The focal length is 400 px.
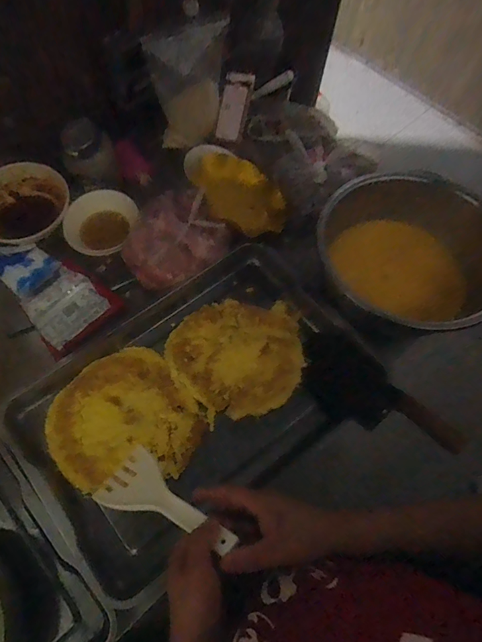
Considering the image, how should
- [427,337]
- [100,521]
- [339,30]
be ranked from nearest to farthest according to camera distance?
[100,521] < [427,337] < [339,30]

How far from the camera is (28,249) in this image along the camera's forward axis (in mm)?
787

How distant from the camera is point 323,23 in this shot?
95.3cm

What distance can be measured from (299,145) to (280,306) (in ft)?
1.160

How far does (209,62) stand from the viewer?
85.0cm

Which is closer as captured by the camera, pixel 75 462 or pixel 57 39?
pixel 75 462

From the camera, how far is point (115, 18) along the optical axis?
753 millimetres

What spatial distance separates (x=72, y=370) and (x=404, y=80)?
7.055 ft

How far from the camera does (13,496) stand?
0.587 metres

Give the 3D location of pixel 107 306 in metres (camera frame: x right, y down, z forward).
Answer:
(-0.250, -0.025, 0.739)

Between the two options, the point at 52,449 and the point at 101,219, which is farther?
the point at 101,219

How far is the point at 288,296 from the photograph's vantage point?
0.778 metres

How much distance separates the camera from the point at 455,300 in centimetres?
81.2

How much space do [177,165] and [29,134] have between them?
300 mm

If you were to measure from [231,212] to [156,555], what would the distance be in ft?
2.149

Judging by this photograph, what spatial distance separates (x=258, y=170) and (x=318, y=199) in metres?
0.149

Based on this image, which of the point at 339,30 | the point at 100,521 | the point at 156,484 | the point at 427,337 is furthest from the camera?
the point at 339,30

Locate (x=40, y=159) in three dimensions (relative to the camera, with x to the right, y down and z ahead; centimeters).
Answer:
(-41.1, -32.6, 82.9)

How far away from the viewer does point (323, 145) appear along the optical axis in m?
0.878

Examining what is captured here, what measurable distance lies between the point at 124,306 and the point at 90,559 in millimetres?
438

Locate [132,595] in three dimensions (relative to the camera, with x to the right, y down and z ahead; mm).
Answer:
(-158, 402, 539)

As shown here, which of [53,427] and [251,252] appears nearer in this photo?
[53,427]

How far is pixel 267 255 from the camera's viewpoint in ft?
2.549
